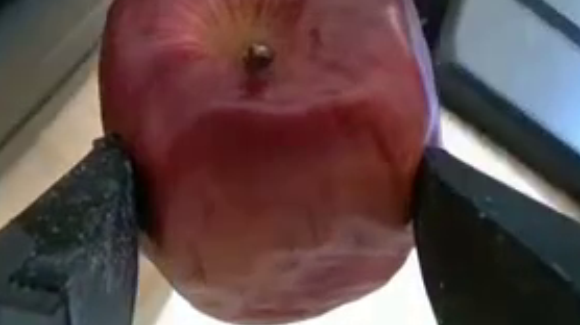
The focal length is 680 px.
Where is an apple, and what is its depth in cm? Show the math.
Pixel: (266, 123)
Edge pixels: (118, 138), (436, 107)
Size in the image = √((436 − 118)² + (138 − 107)²) = 320 px
Real size ≈ 4.7 cm
Distance from the camera = focal length × real size / size in the image = 680 × 4.7 / 320 = 10.0 cm
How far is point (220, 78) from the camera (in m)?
0.097
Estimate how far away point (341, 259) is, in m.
0.101
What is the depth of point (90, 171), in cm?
8.7
